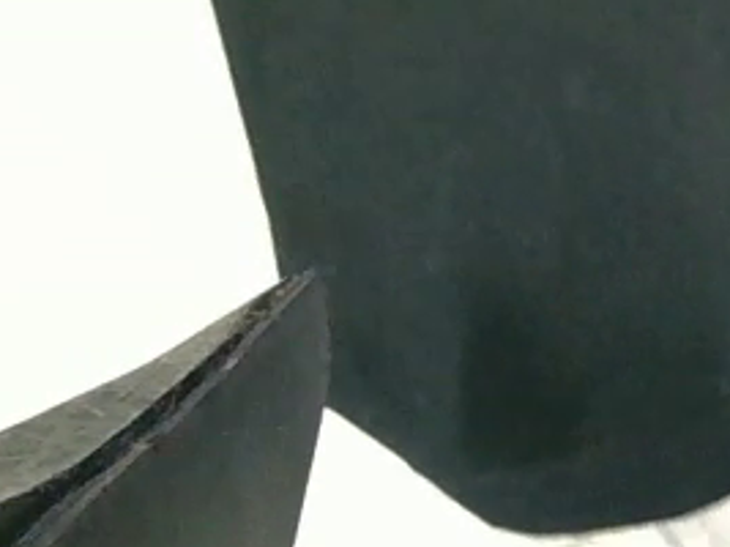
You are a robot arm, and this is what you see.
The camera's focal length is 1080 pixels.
Camera-to-point at 225,340 range?
4.8 inches
Estimate the camera's range to the point at 86,318.
9.0 inches
Is it the point at 720,149 or the point at 58,315 that's closer to the camera?
the point at 720,149
Checking: how far is the point at 425,9 from my camera right now?
7.4 inches
